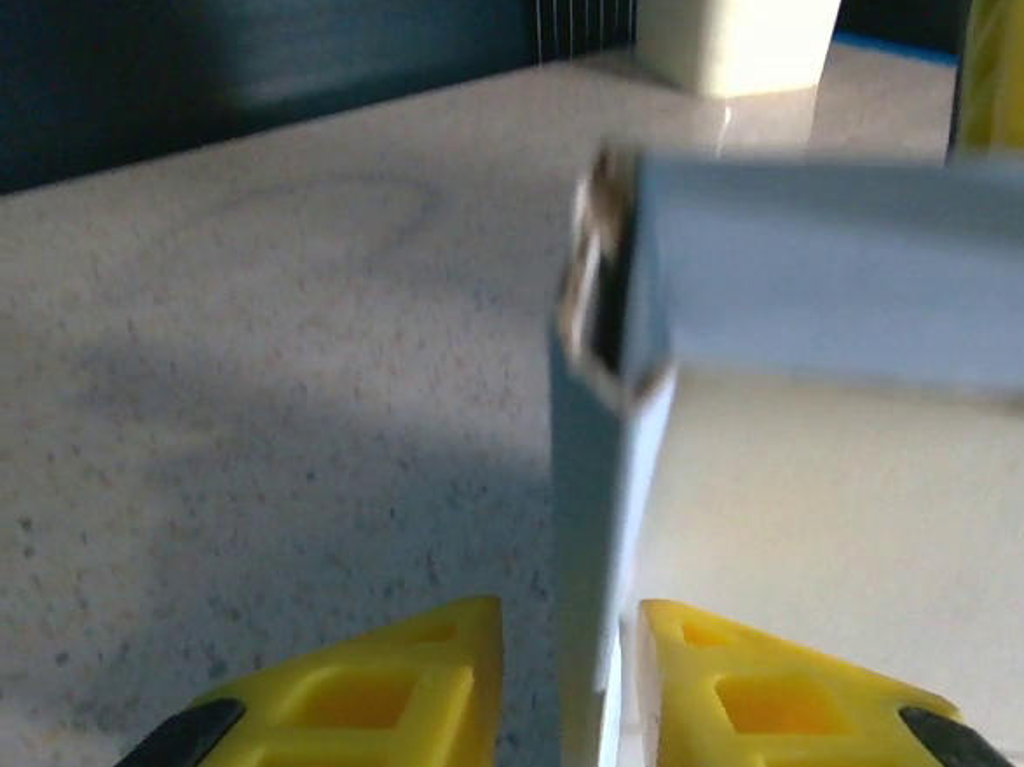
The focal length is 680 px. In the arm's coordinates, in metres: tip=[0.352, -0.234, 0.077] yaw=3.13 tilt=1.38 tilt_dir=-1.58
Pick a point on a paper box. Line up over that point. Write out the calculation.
Paper box: at (796, 349)
Spot straight below the gripper: (567, 637)
Gap right in the picture: about 0.014 m
Gap up in the picture: about -0.018 m (measured parallel to the ground, though from here the point appears above the landing spot)
Picture right, in the arm's axes = (cos(yaw), sin(yaw)) = (cos(3.13), sin(3.13)) = (-1.000, 0.012)
Picture up, in the arm's axes = (-sin(yaw), cos(yaw)) = (-0.012, -1.000)
Move = gap right * picture right + gap up * picture up = 0.014 * (-1.000, 0.012) + (-0.018) * (-0.012, -1.000) = (-0.014, 0.018) m
Target = tip + move = (0.352, -0.234) + (-0.014, 0.018) = (0.338, -0.216) m
Length of the move = sqrt((-0.014)^2 + 0.018^2) = 0.023 m
Lined up before the move (within 0.02 m)? 0.023 >= 0.02, so no
